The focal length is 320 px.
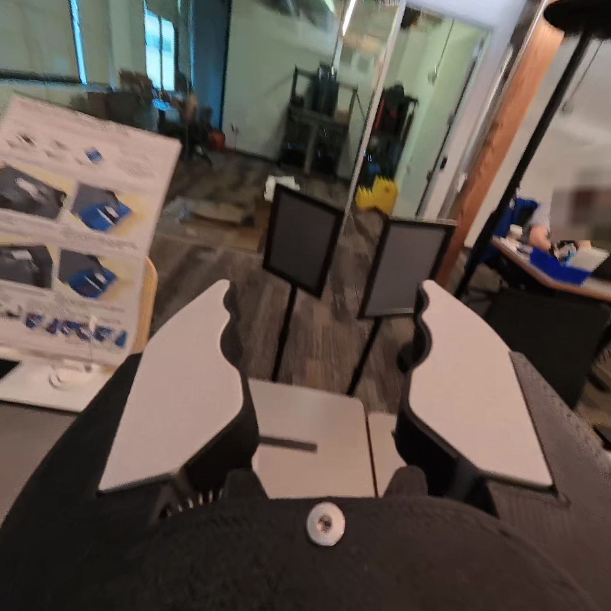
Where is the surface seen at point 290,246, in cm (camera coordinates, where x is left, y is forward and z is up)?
(4.2, 106.5, 19.7)

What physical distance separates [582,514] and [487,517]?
0.061 ft

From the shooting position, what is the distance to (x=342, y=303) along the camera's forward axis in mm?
2699

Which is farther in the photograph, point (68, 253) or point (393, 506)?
point (68, 253)

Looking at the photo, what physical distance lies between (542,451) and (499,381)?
0.061 ft

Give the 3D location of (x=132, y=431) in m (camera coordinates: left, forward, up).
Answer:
(0.036, 0.072, -0.026)

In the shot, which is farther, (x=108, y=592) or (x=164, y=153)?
(x=164, y=153)

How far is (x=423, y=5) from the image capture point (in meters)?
2.947

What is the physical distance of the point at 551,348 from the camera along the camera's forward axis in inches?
43.17

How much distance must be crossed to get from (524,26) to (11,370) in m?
4.783

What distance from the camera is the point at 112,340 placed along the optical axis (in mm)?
621

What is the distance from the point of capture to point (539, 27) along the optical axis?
2009mm

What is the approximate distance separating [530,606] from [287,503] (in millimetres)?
35

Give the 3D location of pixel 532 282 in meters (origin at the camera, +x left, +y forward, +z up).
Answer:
(-1.736, 2.326, 0.178)

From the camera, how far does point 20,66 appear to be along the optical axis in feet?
12.247

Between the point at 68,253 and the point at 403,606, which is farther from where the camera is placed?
the point at 68,253

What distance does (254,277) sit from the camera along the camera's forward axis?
2.765 m

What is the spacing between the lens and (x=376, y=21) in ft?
11.100

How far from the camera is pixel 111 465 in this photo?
0.066 meters

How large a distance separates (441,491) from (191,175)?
5.509 metres

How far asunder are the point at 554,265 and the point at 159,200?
213.7 cm
